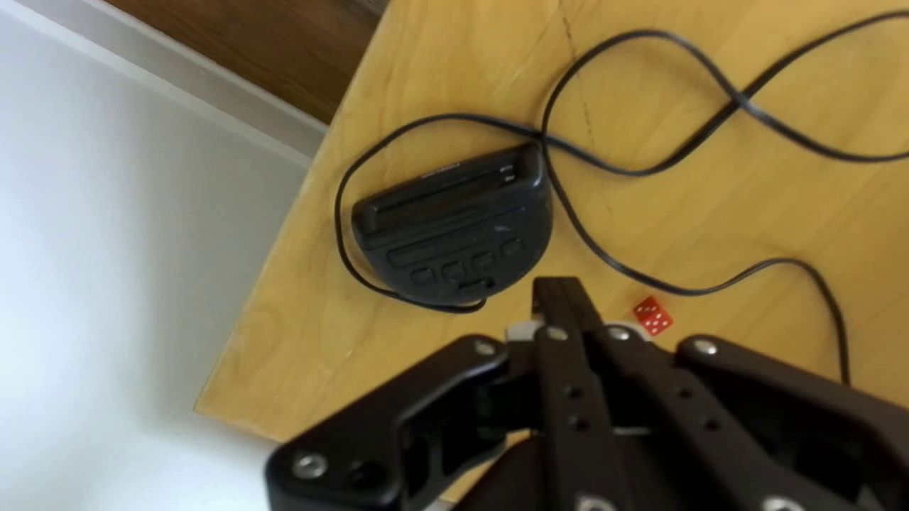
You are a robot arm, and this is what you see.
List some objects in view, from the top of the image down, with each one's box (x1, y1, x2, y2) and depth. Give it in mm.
- black electronic device: [352, 143, 553, 305], 246 mm
- red die: [634, 297, 673, 336], 310 mm

